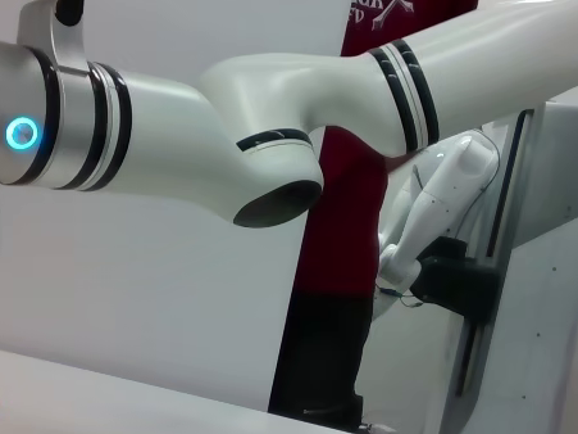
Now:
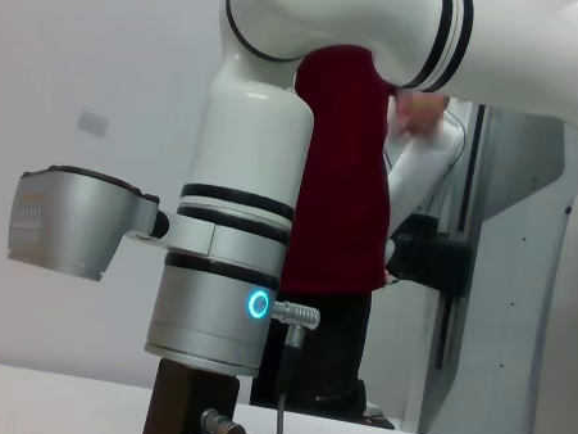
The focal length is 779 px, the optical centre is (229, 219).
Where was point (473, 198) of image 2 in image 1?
[504, 224]
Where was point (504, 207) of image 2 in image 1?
[535, 235]
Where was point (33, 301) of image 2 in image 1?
[56, 293]
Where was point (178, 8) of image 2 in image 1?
[220, 6]
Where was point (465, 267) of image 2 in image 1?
[492, 294]
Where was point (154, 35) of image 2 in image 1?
[194, 32]
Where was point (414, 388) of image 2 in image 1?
[433, 414]
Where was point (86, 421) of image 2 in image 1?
[102, 416]
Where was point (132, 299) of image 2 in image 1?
[155, 298]
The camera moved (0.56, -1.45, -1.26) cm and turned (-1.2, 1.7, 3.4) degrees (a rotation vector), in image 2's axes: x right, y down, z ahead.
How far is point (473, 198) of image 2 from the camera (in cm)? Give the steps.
In image 1: (504, 224)
Lens distortion: small
Corrected for the turn = (504, 224) rotated by (1.2, -1.7, -3.4) degrees = (478, 192)
Parallax in y = 192 − 198 = -6 px, too small to triangulate
Depth ≈ 196.4 cm
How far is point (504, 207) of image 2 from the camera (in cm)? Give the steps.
In image 1: (535, 235)
Lens distortion: small
Corrected for the turn = (535, 235) rotated by (1.2, -1.7, -3.4) degrees = (509, 201)
Parallax in y = 201 − 207 = -6 px, too small to triangulate
Depth ≈ 196.3 cm
